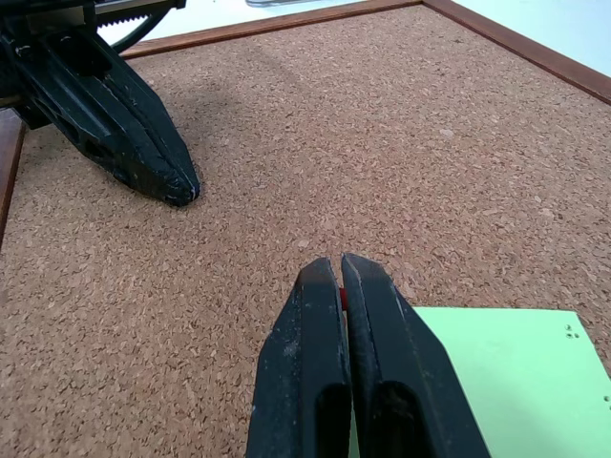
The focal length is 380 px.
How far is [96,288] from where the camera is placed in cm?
11.5

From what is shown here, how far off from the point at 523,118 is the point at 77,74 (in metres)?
0.18

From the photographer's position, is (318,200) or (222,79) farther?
(222,79)

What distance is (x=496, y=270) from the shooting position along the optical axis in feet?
0.37

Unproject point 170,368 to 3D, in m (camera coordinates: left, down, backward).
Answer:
(0.034, 0.036, -0.098)

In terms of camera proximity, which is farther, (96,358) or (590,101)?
(590,101)

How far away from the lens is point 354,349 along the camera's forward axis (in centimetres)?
7.1

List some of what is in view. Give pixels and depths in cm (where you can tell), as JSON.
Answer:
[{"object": "red pushpin", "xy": [343, 298]}, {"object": "green note", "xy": [496, 371], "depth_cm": 9.2}]

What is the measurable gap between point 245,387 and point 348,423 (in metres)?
0.04

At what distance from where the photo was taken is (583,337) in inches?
3.88

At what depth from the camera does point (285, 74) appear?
0.20 meters

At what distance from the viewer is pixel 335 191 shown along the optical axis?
5.51 inches

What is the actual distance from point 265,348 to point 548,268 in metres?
0.10

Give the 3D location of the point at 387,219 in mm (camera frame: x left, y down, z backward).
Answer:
(-30, -4, -130)

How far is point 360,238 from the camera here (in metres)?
0.12

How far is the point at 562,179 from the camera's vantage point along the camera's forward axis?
139mm
